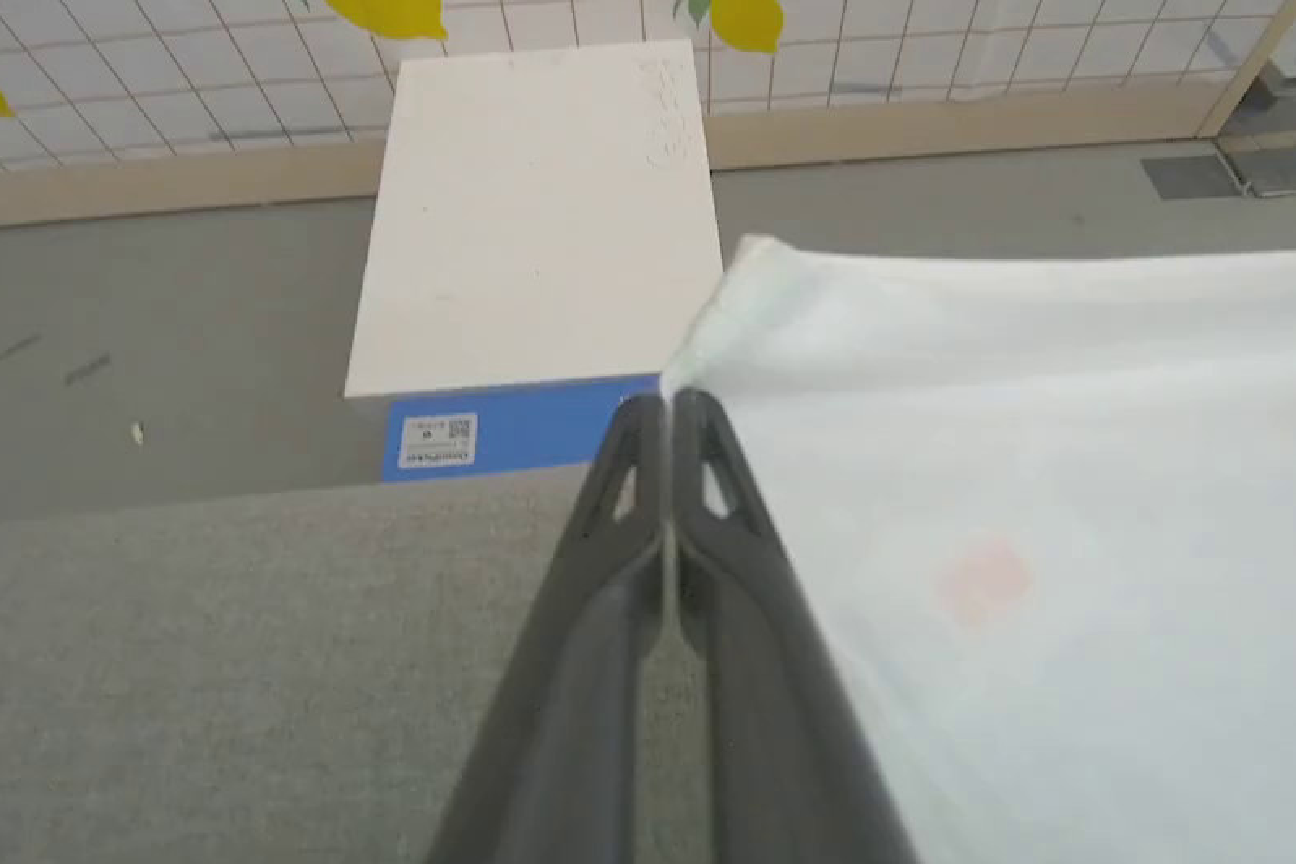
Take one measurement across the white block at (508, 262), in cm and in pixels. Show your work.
Real size ~ 22.5 cm
Edges: (364, 274), (718, 246)
Size in the image = sqrt((718 - 364)**2 + (274 - 246)**2) = 355 px
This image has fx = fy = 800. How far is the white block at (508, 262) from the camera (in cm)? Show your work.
Depth = focal length * real size / size in the image = 800 * 22.5 / 355 = 50.7 cm
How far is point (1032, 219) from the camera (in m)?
0.69
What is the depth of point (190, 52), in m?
0.59
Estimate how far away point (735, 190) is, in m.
0.73
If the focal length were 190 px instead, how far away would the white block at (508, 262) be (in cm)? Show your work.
Depth = focal length * real size / size in the image = 190 * 22.5 / 355 = 12.0 cm
